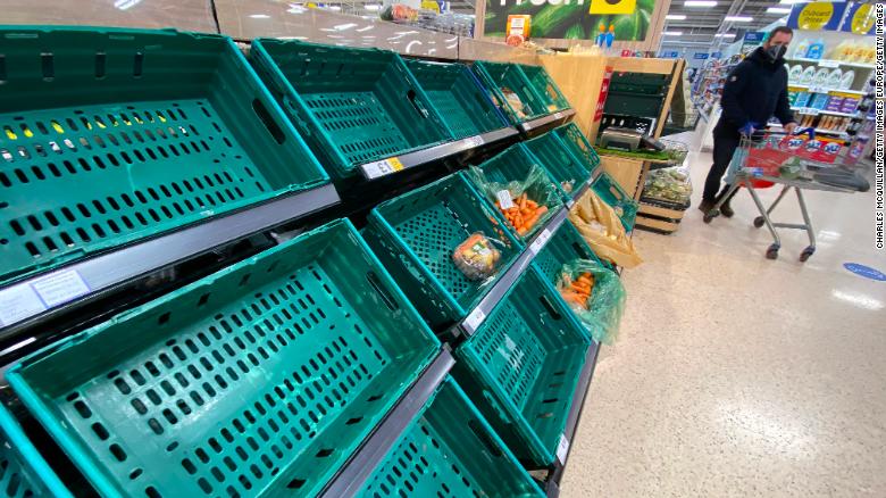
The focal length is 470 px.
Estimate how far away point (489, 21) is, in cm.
396.7
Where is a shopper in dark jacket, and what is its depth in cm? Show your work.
Position in the image: (749, 108)
Opposite edges: (703, 210), (785, 28)
Apparent size = sqrt((785 - 703)^2 + (210 - 28)^2) = 200 px
Actual size ≈ 152.9 cm
Depth = focal length * actual size / apparent size = 470 * 152.9 / 200 = 359.3 cm
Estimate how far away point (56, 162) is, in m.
0.903
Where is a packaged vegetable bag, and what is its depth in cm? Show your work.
Position in the image: (520, 198)
Opposite edges: (468, 175), (553, 212)
Apparent size = sqrt((553 - 468)^2 + (212 - 175)^2) = 93 px
Actual size ≈ 40.3 cm
Depth = focal length * actual size / apparent size = 470 * 40.3 / 93 = 203.7 cm
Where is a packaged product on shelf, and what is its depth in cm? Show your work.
Position in the image: (593, 297)
Opposite edges: (574, 260), (615, 338)
Apparent size = sqrt((615 - 574)^2 + (338 - 260)^2) = 88 px
Actual size ≈ 40.1 cm
Depth = focal length * actual size / apparent size = 470 * 40.1 / 88 = 214.2 cm
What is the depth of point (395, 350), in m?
1.182
